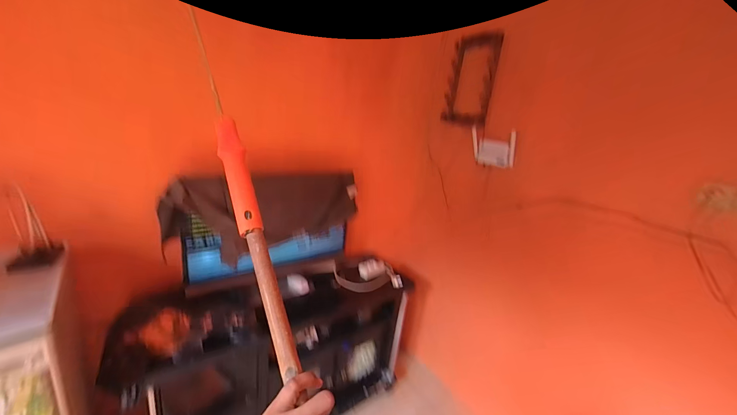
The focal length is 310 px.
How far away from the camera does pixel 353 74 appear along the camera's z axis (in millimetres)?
1685

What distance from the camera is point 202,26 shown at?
49.24 inches

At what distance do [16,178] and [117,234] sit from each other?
33.1cm

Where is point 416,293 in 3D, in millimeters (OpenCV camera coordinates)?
(321, 569, 2067)

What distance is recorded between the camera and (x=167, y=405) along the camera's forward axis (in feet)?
4.011

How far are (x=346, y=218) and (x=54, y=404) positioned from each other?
1.093 meters

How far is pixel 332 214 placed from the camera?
1484 millimetres

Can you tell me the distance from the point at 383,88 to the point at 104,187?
1.407m

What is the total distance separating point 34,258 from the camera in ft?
2.788

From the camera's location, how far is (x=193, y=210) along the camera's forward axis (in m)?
1.103

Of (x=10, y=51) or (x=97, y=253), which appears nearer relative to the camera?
(x=10, y=51)

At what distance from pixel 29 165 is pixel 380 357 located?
1714mm

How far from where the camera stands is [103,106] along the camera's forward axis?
1.147 metres

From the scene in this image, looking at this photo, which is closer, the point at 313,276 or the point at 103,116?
the point at 103,116

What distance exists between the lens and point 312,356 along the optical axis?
146.9 cm

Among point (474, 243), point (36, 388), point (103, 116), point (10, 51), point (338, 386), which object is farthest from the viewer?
point (474, 243)

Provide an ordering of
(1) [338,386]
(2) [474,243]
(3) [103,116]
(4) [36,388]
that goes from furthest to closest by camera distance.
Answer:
(2) [474,243] > (1) [338,386] > (3) [103,116] > (4) [36,388]

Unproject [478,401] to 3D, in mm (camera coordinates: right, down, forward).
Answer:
(596, 1050, 1686)

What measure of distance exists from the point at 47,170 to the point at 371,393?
175.6cm

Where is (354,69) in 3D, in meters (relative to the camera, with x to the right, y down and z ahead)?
(-0.073, -0.738, 1.675)

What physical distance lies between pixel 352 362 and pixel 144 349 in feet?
3.296

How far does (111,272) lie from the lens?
3.905ft
